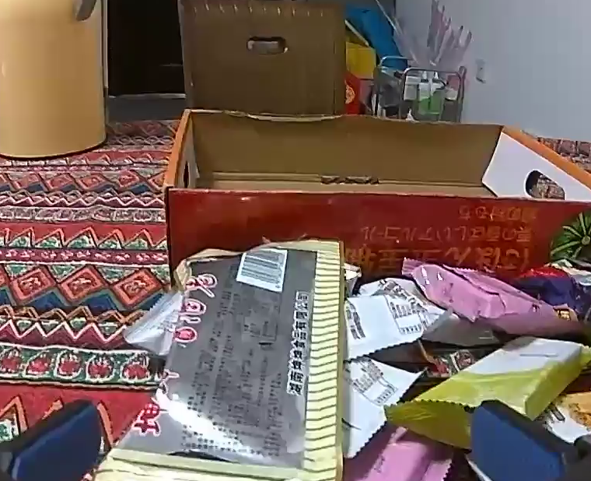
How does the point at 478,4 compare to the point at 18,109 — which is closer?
the point at 18,109

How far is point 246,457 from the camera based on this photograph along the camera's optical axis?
190 mm

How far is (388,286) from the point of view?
33.2 cm

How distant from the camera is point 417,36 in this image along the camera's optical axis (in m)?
2.65

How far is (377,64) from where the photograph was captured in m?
2.53

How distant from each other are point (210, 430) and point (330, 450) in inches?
1.69

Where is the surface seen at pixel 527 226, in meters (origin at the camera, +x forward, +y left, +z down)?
(0.364, -0.153, -0.010)

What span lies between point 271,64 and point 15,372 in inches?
42.85

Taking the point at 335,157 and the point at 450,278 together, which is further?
the point at 335,157

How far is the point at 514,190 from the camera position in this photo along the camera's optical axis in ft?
1.74

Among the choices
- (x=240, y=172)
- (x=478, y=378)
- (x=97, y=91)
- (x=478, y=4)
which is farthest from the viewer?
(x=478, y=4)

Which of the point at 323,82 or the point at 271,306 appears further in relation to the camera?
the point at 323,82

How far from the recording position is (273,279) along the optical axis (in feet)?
0.92

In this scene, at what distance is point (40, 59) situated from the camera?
0.57 metres

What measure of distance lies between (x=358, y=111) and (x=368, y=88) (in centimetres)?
49.6

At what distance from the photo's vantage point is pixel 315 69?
129.1cm

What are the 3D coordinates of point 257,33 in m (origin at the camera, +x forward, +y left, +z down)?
(1.238, 0.085, -0.462)

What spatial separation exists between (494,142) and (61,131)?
469 millimetres

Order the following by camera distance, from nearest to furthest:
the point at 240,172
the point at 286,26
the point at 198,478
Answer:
1. the point at 198,478
2. the point at 240,172
3. the point at 286,26

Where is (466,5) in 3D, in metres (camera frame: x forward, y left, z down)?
(2.079, -0.666, -0.919)

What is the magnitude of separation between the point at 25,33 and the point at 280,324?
48.9 centimetres

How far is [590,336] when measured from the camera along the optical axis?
0.32 meters

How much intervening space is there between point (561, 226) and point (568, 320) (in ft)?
0.30
